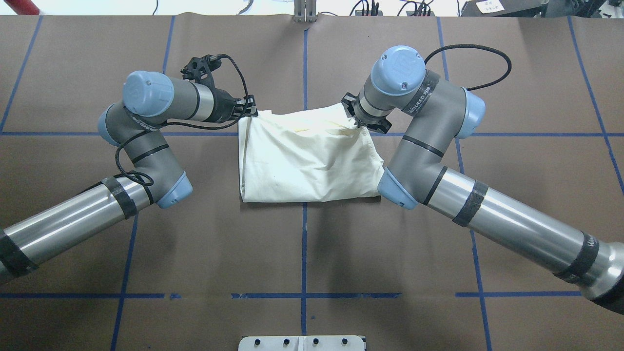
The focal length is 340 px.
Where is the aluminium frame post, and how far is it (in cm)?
(304, 10), 99.2 cm
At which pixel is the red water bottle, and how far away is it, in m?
(21, 7), 1.123 m
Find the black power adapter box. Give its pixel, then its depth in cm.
(471, 8), 112.2 cm
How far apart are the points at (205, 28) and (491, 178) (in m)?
0.91
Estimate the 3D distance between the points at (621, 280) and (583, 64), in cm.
78.8
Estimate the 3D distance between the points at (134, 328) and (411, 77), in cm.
74.8
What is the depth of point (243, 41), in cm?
100.5
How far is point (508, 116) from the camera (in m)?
0.93
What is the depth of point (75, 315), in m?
0.73
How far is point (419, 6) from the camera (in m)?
1.13
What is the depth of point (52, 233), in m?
0.54
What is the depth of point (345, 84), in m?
0.95
